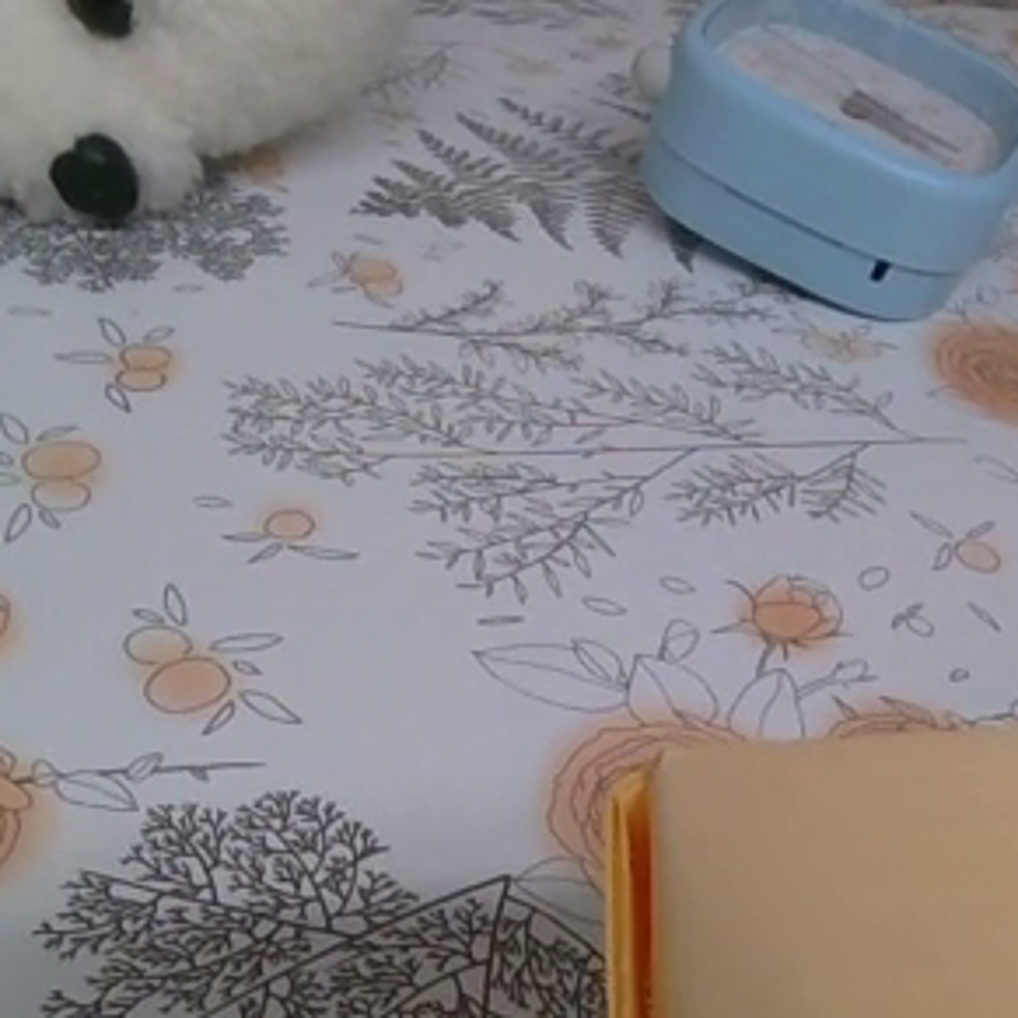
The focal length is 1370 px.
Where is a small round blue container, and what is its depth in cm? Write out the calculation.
Pixel: (788, 190)
Edge pixels: (674, 61), (1002, 225)
Size in the image = √((1002 - 674)² + (225 - 61)²) = 367 px
Physical size ≈ 8.6 cm
Depth = focal length · physical size / size in the image = 1370 · 8.6 / 367 = 32.1 cm
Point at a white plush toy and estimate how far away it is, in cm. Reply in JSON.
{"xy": [106, 8], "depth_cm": 27.1}
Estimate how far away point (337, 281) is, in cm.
30.4
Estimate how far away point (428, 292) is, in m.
0.307
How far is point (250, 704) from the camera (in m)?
0.209
